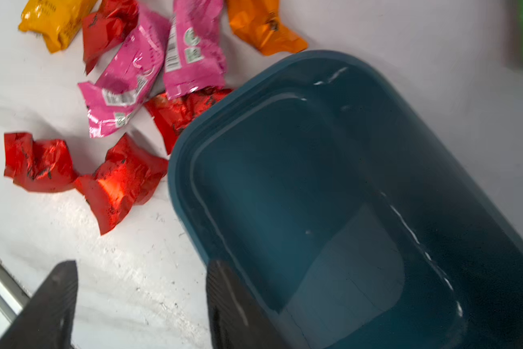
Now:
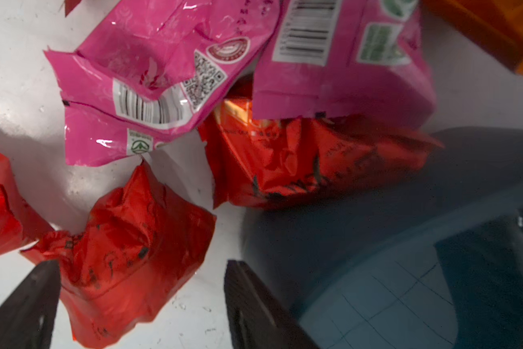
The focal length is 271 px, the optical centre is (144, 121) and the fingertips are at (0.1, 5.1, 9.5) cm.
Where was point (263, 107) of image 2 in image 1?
[170, 93]
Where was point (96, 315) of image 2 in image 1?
[106, 195]
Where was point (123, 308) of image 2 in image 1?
[121, 193]
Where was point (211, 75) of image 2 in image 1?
[141, 82]
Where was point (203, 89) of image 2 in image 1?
[139, 88]
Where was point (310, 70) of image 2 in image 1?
[178, 71]
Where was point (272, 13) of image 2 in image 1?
[159, 54]
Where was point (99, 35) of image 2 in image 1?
[101, 79]
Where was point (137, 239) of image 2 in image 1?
[121, 157]
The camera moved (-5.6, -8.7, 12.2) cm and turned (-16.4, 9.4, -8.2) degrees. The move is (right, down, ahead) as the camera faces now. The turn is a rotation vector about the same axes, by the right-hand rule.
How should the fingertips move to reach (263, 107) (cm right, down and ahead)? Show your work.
Match in image 1: (170, 93)
Lens distortion: small
Without the rotation = (170, 93) rotated by (16.4, -9.4, 8.2) degrees = (135, 11)
Shift in x = 135 - 263 = -128 px
Pixels from centre = 135 - 144 = -9 px
Depth = (focal length * move right - pixels from centre * move ahead) / shift = (271 * (-5.6) - (-9) * 12.2) / (-128) = (-1517.6 - (-109.8)) / (-128) = -1407.8 / (-128) = 11.0 cm
Right of the camera = (x - centre x) * depth / focal length = (263 - 144) * 11.0 / 271 = 4.8 cm
Down from the camera = (y - centre y) * depth / focal length = (107 - 121) * 11.0 / 271 = -0.6 cm
From the fingertips = (right, down, depth) - fingertips = (4.8, -0.6, 11.0) - (0.1, 5.1, 9.5) = (4.7, -5.7, 1.5) cm
Between the fingers? no
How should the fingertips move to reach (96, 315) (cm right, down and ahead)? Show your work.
Match in image 1: (106, 195)
Lens distortion: small
Without the rotation = (106, 195) rotated by (16.4, -9.4, 8.2) degrees = (56, 108)
Shift in y = 108 - 315 = -207 px
Pixels from centre = 108 - 121 = -13 px
Depth = (focal length * move down - pixels from centre * move ahead) / shift = (271 * (-8.7) - (-13) * 12.2) / (-207) = (-2357.7 - (-158.6)) / (-207) = -2199.1 / (-207) = 10.6 cm
Right of the camera ≈ -1.9 cm
Down from the camera ≈ 7.1 cm
From the fingertips = (right, down, depth) - fingertips = (-1.9, 7.1, 10.6) - (0.1, 5.1, 9.5) = (-2.0, 2.0, 1.1) cm
Between the fingers? no
